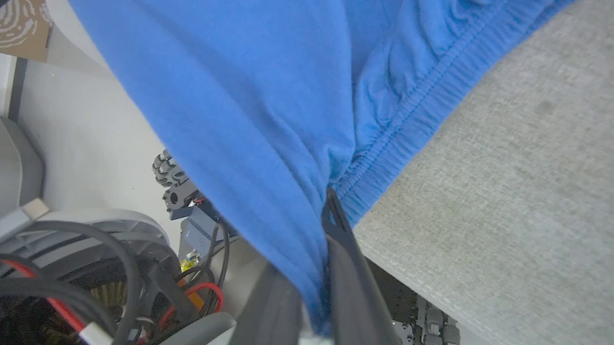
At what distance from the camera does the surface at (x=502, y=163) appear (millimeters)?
about 107 millimeters
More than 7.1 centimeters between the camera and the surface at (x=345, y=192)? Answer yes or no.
yes
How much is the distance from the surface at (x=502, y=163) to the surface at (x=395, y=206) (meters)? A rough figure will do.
about 0.05 meters
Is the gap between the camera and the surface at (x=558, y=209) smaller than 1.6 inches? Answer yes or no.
no
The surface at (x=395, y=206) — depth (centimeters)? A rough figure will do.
about 13 centimeters
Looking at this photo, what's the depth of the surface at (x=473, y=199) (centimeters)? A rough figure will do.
about 11 centimeters
